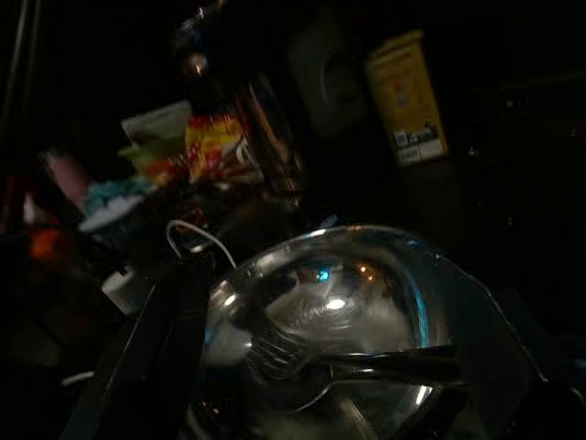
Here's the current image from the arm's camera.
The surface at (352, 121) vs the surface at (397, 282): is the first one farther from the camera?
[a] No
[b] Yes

b

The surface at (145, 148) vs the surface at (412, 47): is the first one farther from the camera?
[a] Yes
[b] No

a

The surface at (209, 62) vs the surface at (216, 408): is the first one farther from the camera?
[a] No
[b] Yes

b

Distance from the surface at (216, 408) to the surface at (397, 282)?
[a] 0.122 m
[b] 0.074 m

a

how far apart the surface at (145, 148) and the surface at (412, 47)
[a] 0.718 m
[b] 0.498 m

a

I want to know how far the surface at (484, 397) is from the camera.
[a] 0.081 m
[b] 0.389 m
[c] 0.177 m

a

